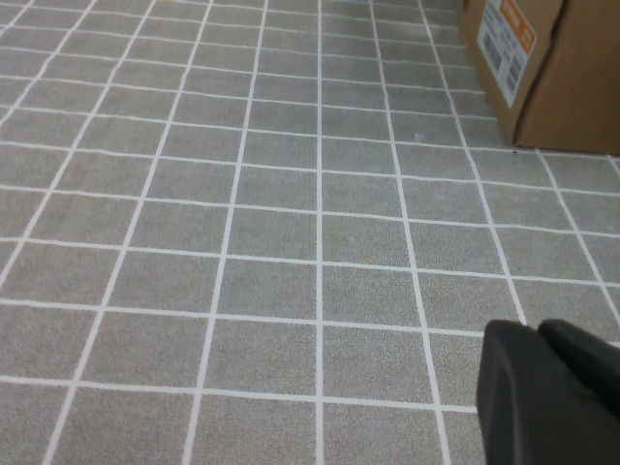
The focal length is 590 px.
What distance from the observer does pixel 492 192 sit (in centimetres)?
35.4

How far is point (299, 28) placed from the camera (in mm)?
506

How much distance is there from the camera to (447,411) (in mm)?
240

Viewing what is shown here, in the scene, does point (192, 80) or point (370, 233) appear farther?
point (192, 80)

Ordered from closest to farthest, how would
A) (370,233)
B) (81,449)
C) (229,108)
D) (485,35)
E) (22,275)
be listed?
(81,449), (22,275), (370,233), (229,108), (485,35)

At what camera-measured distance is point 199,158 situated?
35.4 cm

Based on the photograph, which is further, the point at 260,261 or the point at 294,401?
the point at 260,261

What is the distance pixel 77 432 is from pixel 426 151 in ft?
0.866

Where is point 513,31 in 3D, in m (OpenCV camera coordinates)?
(0.139, -0.144, 0.397)

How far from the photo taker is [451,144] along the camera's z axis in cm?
38.9

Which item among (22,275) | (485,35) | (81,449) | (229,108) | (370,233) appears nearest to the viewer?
(81,449)

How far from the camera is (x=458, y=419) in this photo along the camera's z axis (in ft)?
0.781

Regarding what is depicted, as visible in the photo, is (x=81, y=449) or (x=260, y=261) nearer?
(x=81, y=449)

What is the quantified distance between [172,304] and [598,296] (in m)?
0.209

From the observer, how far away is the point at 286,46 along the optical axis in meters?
0.478

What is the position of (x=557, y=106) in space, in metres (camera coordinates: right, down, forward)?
(0.155, -0.086, 0.366)

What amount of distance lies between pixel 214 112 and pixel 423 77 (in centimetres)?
17.0

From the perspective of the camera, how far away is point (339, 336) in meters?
0.264

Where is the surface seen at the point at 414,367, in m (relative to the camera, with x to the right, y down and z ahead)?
(0.047, 0.053, 0.255)

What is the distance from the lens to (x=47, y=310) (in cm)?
26.1

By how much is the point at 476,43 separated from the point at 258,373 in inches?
13.92

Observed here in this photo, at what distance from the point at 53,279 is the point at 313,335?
0.123m

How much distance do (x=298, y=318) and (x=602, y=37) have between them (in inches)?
9.29
